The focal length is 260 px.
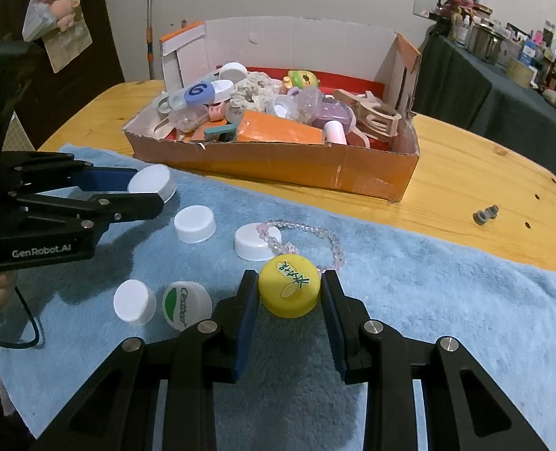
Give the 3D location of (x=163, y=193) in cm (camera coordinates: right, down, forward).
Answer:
(-8.3, -2.2, 17.2)

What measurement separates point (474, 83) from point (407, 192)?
52.7cm

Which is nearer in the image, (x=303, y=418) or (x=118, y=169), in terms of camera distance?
(x=303, y=418)

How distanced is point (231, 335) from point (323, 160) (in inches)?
5.74

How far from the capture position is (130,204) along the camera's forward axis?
141 mm

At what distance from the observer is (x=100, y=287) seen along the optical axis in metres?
0.165

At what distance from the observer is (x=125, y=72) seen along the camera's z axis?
1.297 metres

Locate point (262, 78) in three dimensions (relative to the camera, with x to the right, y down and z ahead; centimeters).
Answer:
(-1.9, -16.5, 25.3)

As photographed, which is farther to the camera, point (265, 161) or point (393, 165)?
point (265, 161)

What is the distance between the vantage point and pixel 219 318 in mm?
85

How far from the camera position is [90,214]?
112 mm

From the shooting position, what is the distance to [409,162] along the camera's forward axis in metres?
0.171

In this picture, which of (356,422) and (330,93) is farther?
(330,93)

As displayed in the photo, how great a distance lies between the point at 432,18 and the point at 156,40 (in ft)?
4.758

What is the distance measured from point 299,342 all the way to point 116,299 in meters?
0.126

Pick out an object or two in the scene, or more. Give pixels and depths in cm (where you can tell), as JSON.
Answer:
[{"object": "pink bead bracelet", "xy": [334, 244]}, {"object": "green-and-white cap", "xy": [185, 305], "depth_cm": 14.6}, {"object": "round wooden table", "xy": [477, 164], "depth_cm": 24.7}, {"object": "towel", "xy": [434, 301], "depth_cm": 15.0}, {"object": "cardboard box", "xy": [290, 166], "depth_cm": 20.1}]

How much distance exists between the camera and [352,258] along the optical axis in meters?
0.175

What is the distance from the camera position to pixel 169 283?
16.8 centimetres
